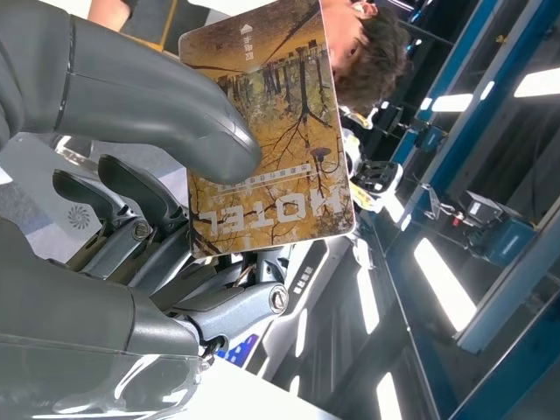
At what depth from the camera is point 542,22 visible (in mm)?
3289

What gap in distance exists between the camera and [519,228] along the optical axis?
70.51 inches

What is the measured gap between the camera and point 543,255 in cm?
185.8

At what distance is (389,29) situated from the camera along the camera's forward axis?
0.76m

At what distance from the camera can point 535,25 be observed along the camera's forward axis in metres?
3.30

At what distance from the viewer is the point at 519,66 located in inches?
135.38

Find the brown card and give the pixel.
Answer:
(268, 131)

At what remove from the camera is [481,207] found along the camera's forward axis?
191.0 cm
